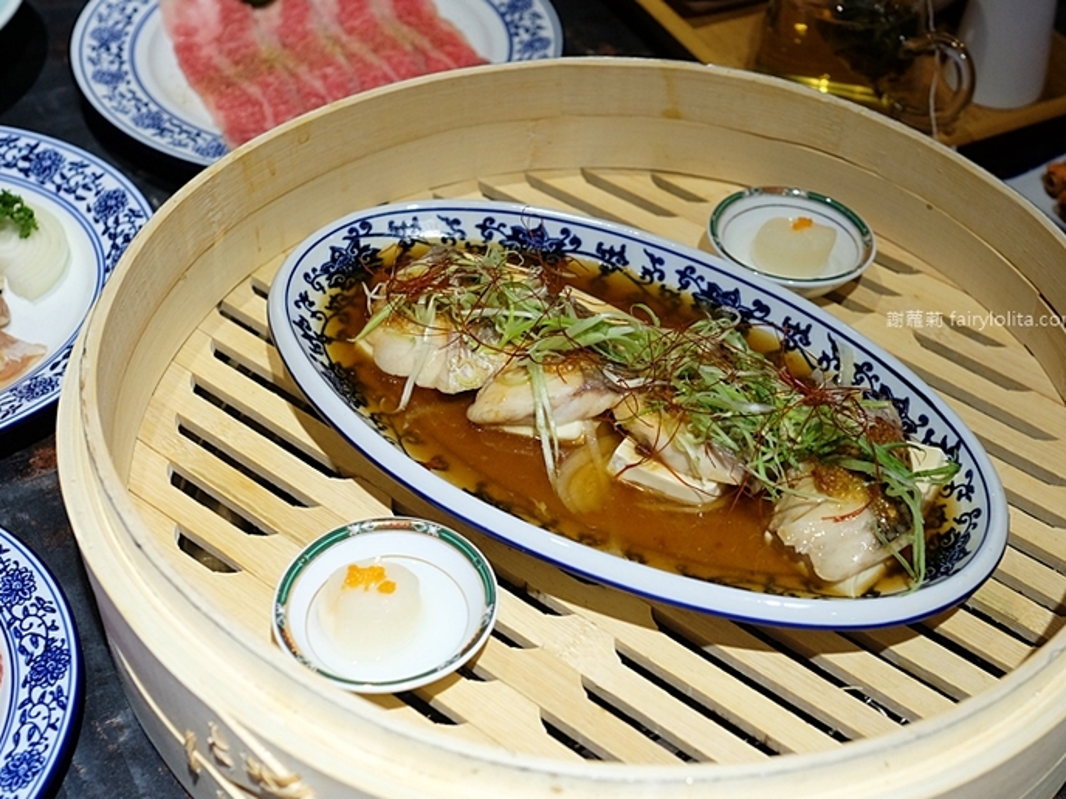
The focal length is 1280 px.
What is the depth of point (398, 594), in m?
0.488
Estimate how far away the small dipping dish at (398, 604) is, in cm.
49.9
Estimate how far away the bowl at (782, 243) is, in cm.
67.3
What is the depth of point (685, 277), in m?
0.554
